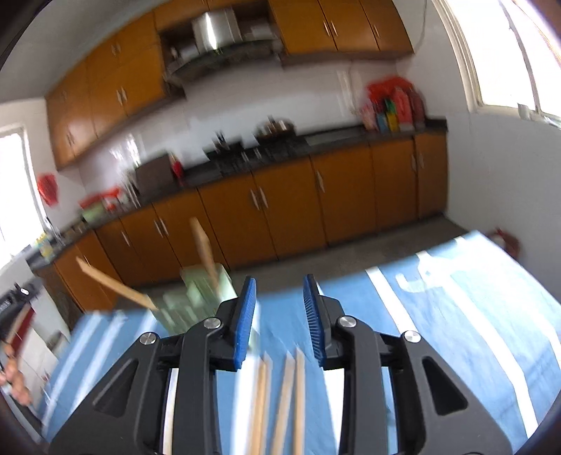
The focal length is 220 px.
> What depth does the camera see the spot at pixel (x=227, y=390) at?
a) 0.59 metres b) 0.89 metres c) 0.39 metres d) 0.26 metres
d
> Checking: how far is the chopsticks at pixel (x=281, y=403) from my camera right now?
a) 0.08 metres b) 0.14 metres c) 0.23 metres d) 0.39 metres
c
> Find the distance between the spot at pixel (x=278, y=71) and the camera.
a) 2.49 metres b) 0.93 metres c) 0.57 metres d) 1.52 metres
d
